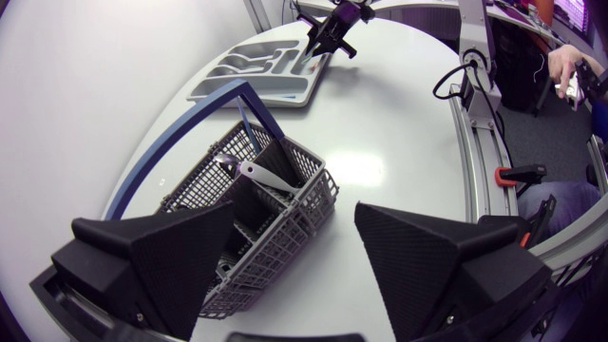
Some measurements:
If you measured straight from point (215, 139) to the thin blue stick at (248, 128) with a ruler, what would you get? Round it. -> 23cm
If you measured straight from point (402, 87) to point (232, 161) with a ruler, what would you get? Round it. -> 38cm
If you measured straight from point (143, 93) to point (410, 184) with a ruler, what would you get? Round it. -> 83cm
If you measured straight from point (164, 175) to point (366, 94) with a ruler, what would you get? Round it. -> 51cm
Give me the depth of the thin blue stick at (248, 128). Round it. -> 29cm
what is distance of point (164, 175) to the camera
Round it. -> 46cm
